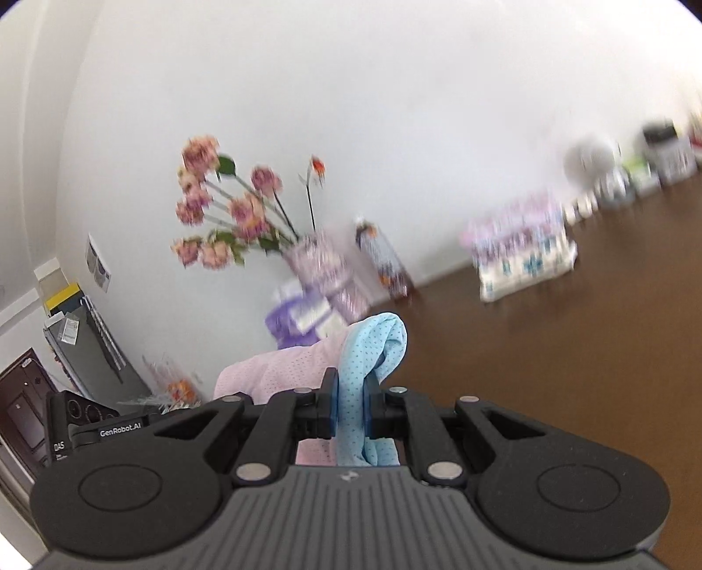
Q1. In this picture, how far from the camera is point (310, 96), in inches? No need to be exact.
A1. Somewhere near 26 inches.

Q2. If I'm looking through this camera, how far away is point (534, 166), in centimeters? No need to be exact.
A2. It's 55 centimeters away.

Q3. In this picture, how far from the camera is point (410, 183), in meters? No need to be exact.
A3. I'd estimate 0.69 meters.

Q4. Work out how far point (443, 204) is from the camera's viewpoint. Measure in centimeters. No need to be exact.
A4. Estimated at 68 centimeters.

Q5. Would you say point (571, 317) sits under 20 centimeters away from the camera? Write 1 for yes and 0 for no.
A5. 0

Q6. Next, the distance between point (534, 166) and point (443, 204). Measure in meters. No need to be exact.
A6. approx 0.22 meters

